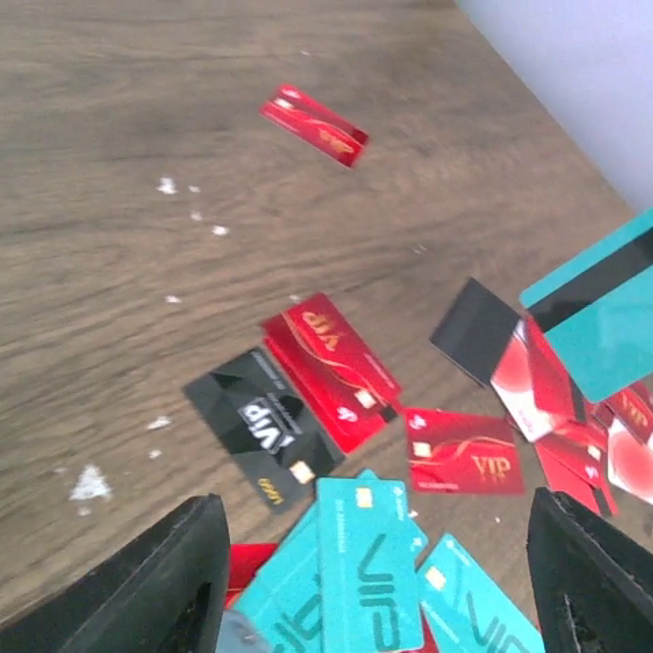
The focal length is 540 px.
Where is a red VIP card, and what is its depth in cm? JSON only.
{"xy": [293, 109], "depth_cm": 44.0}
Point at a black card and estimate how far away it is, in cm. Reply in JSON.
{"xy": [244, 400], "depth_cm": 29.6}
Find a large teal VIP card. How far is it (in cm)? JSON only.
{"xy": [372, 612], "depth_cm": 26.8}
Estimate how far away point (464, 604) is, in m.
0.293
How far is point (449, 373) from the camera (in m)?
0.372
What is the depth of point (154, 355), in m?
0.287
